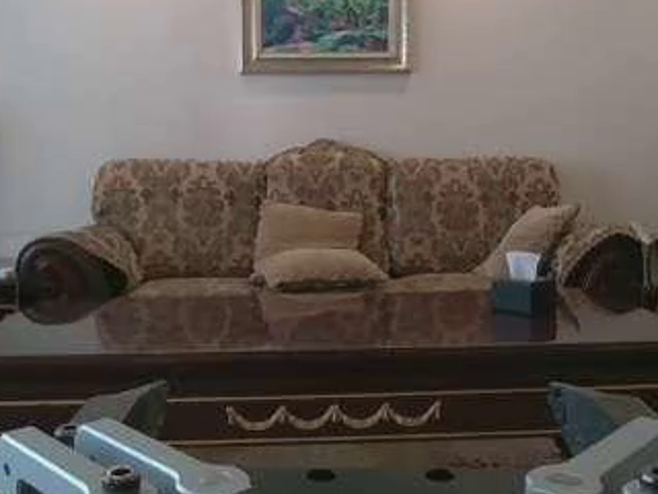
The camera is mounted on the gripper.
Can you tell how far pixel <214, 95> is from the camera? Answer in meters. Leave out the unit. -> 3.802
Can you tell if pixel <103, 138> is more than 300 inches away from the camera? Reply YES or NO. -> NO
